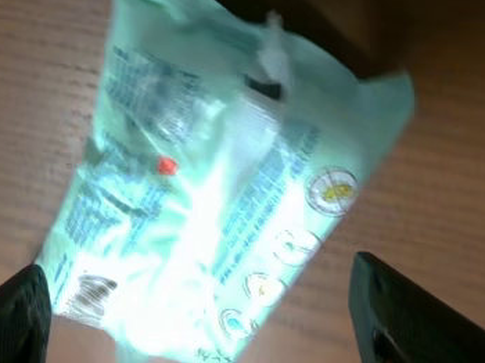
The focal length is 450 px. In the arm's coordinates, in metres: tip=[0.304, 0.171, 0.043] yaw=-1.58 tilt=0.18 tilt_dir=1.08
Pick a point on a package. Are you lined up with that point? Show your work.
Package: pixel (243, 133)
Going straight down, the gripper lands at: (206, 225)
Gap right in the picture ≈ 0.009 m
Gap up in the picture ≈ 0.028 m
Picture right, in the arm's axes = (cos(yaw), sin(yaw)) = (cos(-1.58), sin(-1.58)) = (-0.009, -1.000)
Picture up, in the arm's axes = (-sin(yaw), cos(yaw)) = (1.000, -0.009)
Move = gap right × picture right + gap up × picture up = 0.009 × (-0.009, -1.000) + 0.028 × (1.000, -0.009) = (0.028, -0.009) m
Target = tip + move = (0.304, 0.171) + (0.028, -0.009) = (0.332, 0.162) m
Distance to move = √(0.028² + (-0.009)²) = 0.029 m
Lined up (within 0.02 m)? 0.029 ≥ 0.02, so no
